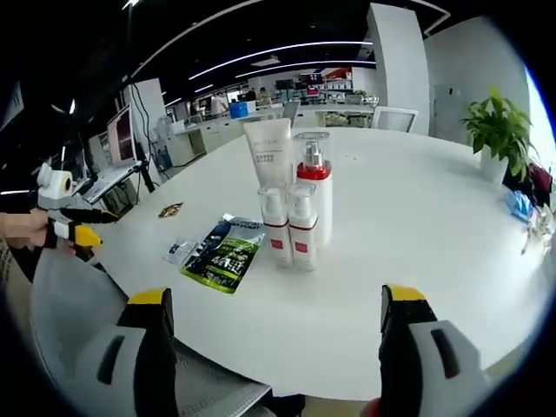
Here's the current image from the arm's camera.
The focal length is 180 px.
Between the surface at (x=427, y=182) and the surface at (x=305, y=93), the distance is 4.812 m.
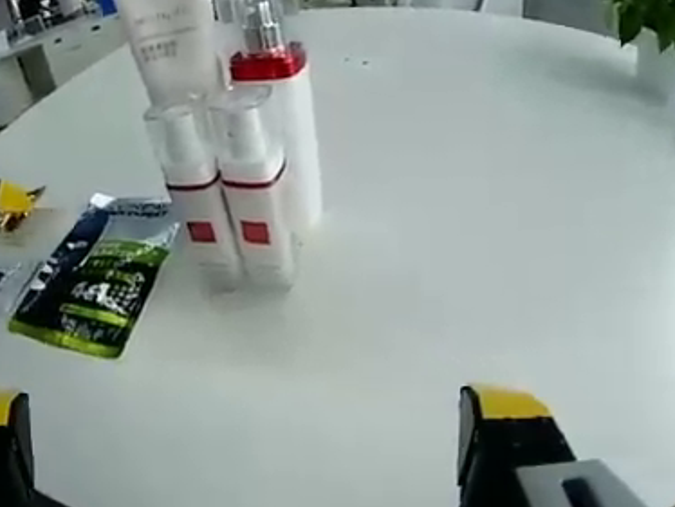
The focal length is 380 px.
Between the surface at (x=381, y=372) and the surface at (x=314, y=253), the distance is 0.096 m.
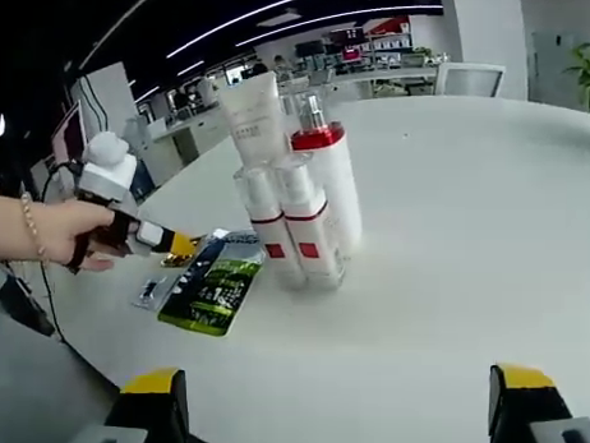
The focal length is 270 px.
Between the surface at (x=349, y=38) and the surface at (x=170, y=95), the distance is 3.705 m.
